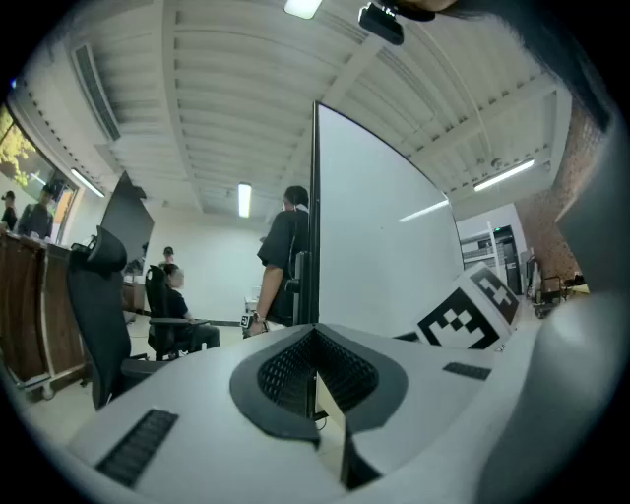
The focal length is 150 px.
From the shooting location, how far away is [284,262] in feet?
2.52

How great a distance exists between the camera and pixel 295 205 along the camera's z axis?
942 millimetres
